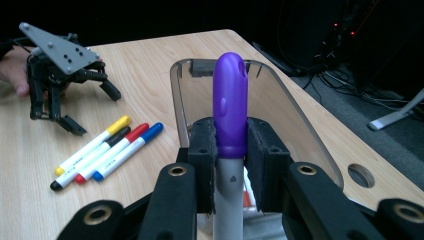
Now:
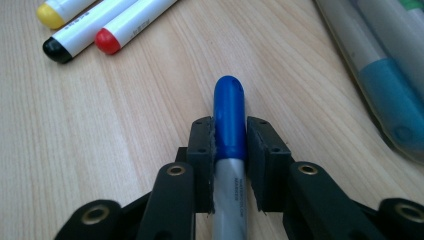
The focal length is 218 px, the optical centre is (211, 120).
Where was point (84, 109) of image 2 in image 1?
[67, 215]
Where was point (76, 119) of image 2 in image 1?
[63, 220]
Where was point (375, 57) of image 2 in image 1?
hidden
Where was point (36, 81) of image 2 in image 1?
[43, 201]
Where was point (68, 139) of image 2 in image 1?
[58, 230]
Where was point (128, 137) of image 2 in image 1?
hidden
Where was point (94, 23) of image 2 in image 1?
[76, 171]
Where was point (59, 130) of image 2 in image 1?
[54, 226]
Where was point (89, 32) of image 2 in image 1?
[73, 176]
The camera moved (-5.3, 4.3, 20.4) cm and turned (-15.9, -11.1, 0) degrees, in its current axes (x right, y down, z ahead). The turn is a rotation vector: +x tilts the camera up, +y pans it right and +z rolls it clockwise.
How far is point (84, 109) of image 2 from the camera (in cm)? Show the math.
Same point in image 1: (67, 215)
Lens distortion: small
Without the rotation = (67, 215) rotated by (15.9, 11.1, 0) degrees = (129, 144)
Parallax in x = 129 - 84 = 45 px
Pixels from centre = 129 - 211 = -82 px
Depth = (focal length * move right - pixels from centre * move ahead) / parallax = (218 * (-5.3) - (-82) * 20.4) / 45 = (-1155.4 - (-1672.8)) / 45 = 517.4 / 45 = 11.5 cm
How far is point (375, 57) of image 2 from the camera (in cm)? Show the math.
Same point in image 1: hidden, so can't triangulate
Depth by eye: about 11.6 cm
